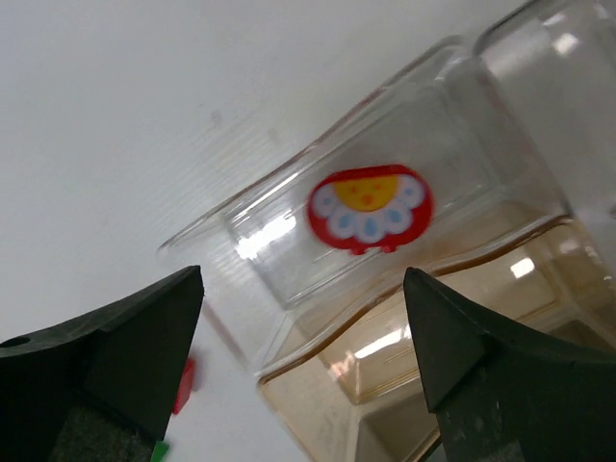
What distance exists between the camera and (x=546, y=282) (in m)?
0.215

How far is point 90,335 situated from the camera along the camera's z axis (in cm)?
8.1

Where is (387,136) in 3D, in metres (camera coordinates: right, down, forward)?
(0.040, -0.052, 0.213)

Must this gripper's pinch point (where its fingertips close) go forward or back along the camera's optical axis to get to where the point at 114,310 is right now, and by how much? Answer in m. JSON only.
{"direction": "back", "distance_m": 0.051}

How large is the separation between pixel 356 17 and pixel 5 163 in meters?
0.255

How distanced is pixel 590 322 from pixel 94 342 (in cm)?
24.4

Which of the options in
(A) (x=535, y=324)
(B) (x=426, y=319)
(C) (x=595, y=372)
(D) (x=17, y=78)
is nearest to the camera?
(C) (x=595, y=372)

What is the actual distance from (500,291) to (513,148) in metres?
0.082

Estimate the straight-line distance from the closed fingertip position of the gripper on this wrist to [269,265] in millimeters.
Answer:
97

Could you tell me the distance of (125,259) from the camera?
261 mm

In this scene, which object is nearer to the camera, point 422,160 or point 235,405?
point 422,160

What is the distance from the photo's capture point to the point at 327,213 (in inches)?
7.55

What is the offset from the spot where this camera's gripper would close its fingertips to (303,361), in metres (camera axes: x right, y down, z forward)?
(0.000, 0.044, 0.031)

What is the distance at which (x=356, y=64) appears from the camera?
0.681 feet

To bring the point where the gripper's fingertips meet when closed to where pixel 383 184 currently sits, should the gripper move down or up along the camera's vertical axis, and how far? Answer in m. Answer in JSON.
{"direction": "up", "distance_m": 0.041}

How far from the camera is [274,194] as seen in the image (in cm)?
23.2

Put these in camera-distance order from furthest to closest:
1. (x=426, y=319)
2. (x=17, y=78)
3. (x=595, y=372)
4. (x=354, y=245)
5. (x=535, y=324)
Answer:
(x=17, y=78) → (x=535, y=324) → (x=354, y=245) → (x=426, y=319) → (x=595, y=372)

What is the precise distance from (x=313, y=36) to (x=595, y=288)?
0.211 meters

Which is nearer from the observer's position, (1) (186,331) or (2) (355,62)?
(1) (186,331)

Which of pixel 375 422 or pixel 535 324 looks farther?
pixel 375 422

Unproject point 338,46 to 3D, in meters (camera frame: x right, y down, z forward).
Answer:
(0.012, -0.100, 0.207)

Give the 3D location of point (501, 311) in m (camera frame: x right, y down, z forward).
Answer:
(0.110, 0.049, 0.223)

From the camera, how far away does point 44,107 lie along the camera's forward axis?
0.246 m

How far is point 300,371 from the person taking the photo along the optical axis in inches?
8.75

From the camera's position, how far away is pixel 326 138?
0.219m

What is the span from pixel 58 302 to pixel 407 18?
30.4 centimetres
